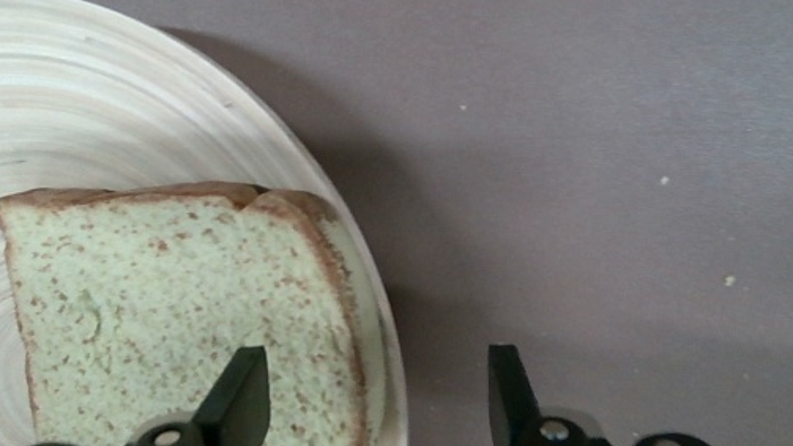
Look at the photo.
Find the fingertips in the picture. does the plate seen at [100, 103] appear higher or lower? The plate seen at [100, 103] is higher in the picture.
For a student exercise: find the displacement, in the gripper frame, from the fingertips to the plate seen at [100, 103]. 10.4 cm left, 7.0 cm up and 6.7 cm forward.
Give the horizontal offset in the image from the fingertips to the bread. 6.6 cm left to line up with the bread.
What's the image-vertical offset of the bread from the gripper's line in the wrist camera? Estimate: 0.5 cm up.
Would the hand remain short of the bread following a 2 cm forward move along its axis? yes
